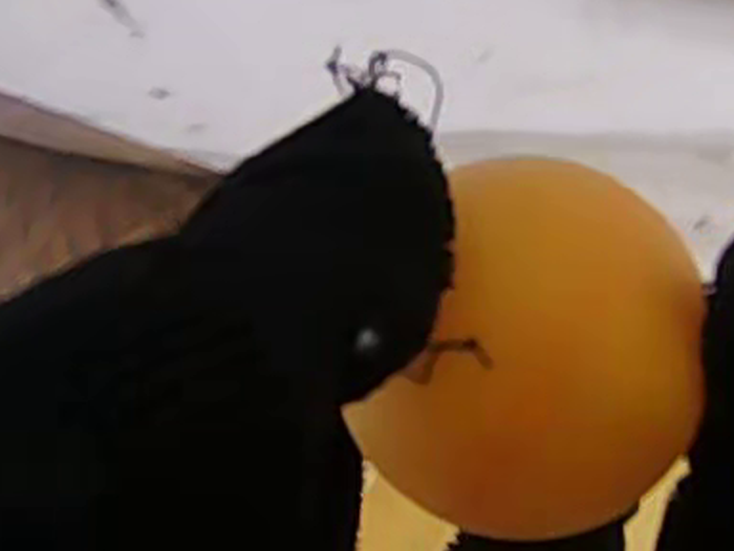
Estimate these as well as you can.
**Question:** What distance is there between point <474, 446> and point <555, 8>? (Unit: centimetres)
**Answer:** A string stretched from point <474, 446> to point <555, 8> would measure 14.2 cm.

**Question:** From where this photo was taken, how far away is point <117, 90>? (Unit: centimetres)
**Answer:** Relative to the camera, point <117, 90> sits at a depth of 40.6 cm.

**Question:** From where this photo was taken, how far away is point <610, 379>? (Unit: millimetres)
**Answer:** The distance between the lens and point <610, 379> is 109 mm.

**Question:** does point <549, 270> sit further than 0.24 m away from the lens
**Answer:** no

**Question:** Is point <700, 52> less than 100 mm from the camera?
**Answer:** no

